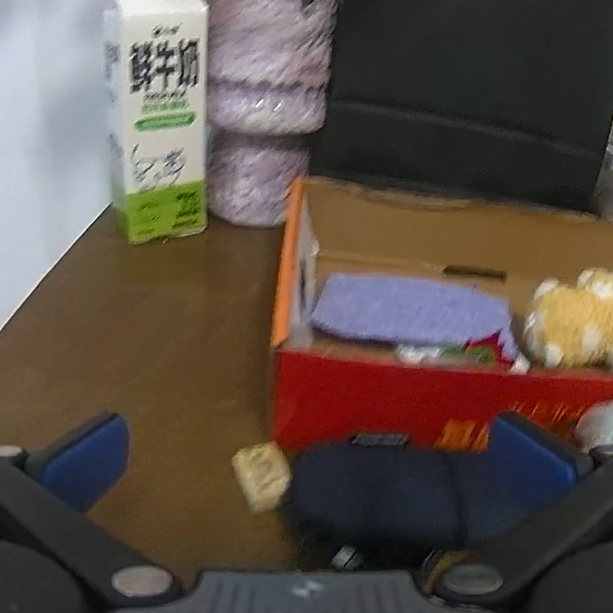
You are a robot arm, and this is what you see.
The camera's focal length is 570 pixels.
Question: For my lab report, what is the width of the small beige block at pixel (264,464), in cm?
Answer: 2.7 cm, roughly.

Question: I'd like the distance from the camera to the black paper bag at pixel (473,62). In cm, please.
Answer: 44.3 cm.

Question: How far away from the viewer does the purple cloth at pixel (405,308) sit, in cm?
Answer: The depth is 39.5 cm.

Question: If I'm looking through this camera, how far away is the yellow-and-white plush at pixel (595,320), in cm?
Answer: Depth: 35.2 cm.

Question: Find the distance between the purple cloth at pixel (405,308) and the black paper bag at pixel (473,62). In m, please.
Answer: That's roughly 0.222 m.

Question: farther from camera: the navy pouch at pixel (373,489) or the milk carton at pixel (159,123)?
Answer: Farther: the milk carton

